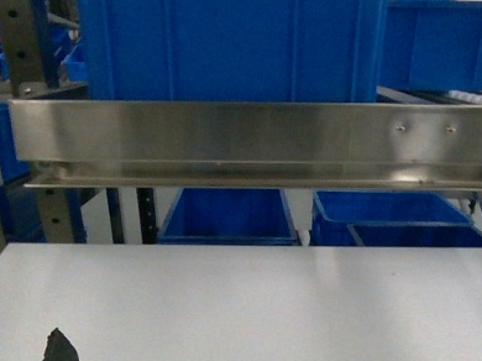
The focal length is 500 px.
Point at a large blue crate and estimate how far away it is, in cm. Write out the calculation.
Position in the image: (205, 22)
Endpoints: (81, 22), (382, 26)
Span in the image = √((382 − 81)² + (26 − 22)²) = 301 px
True span ≈ 32.4 cm
Depth = focal length × true span ÷ span in the image = 500 × 32.4 ÷ 301 = 53.8 cm
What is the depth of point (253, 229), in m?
1.630
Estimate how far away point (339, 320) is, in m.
0.516
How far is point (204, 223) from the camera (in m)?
1.639
